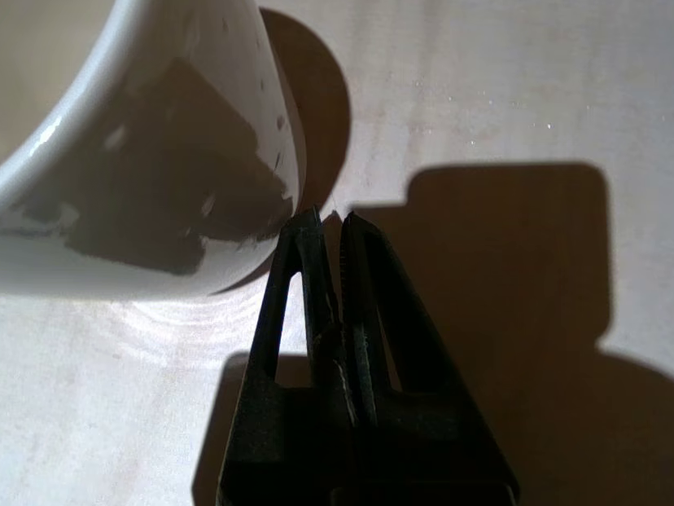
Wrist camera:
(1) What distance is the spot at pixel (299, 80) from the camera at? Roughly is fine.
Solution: Around 148 mm
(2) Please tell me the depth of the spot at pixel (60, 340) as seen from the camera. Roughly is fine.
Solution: Around 145 mm
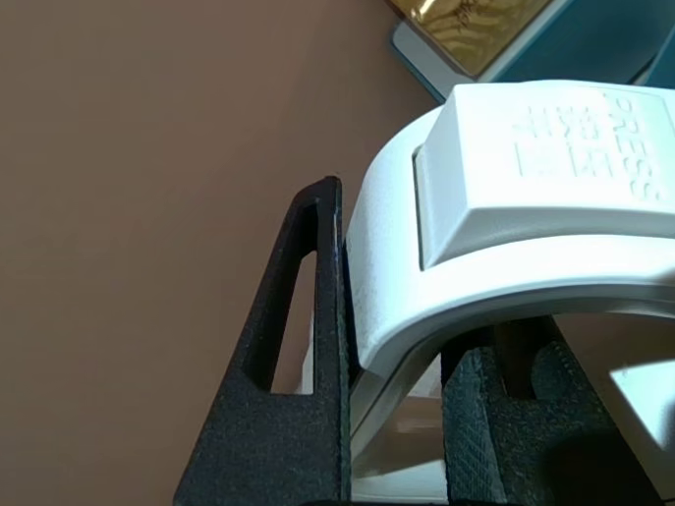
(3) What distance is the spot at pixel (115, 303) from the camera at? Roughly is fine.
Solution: Around 401 mm
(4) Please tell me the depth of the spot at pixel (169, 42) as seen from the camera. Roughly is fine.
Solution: Around 354 mm
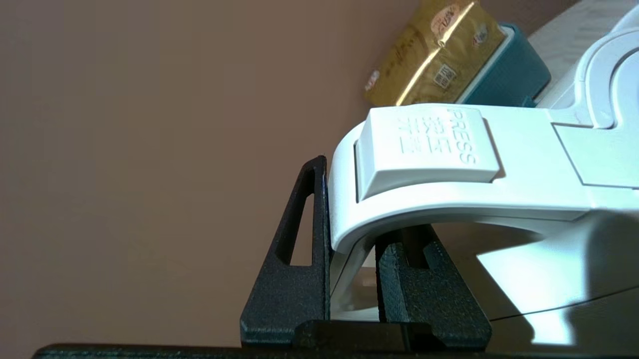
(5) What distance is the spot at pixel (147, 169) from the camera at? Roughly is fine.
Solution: Around 341 mm
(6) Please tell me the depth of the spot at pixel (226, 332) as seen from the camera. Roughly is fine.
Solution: Around 436 mm
